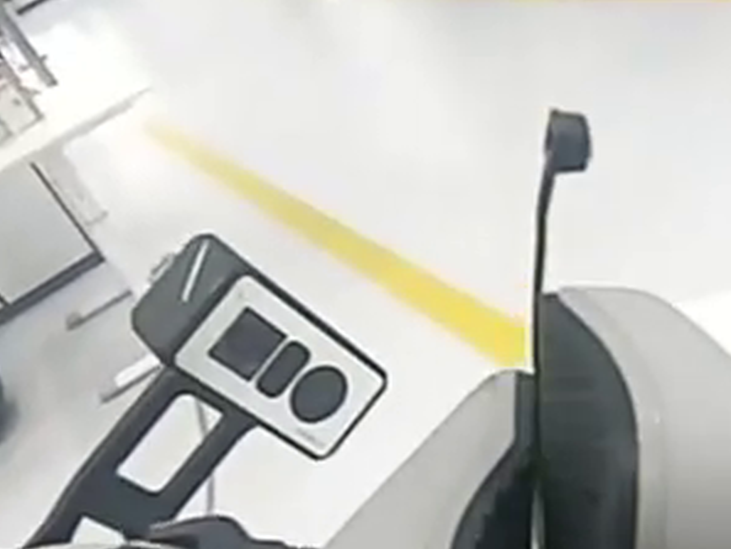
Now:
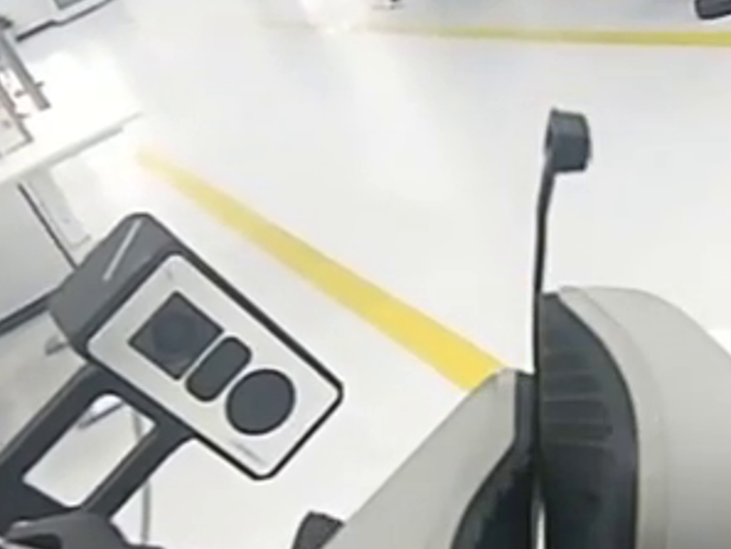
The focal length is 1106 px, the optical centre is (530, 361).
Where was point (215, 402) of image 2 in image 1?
[280, 397]
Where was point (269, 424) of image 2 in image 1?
[325, 412]
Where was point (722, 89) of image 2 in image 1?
[729, 41]
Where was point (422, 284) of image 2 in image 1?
[435, 247]
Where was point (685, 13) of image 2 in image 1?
out of view
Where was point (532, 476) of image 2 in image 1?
moved
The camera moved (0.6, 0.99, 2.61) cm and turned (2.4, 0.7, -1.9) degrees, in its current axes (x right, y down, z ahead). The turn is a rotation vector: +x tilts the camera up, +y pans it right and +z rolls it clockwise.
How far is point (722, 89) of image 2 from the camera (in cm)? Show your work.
In image 1: (729, 41)
Lens distortion: small
With the camera's turn undone = (729, 41) rotated by (-2.4, -0.7, 1.9) degrees = (723, 98)
Disparity in y = 98 − 89 = 9 px, too small to triangulate
Estimated depth ≈ 298.6 cm
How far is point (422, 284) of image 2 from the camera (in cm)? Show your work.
In image 1: (435, 247)
Lens distortion: small
With the camera's turn undone = (435, 247) rotated by (-2.4, -0.7, 1.9) degrees = (425, 290)
Disparity in y = 290 − 284 = 6 px, too small to triangulate
Estimated depth ≈ 269.0 cm
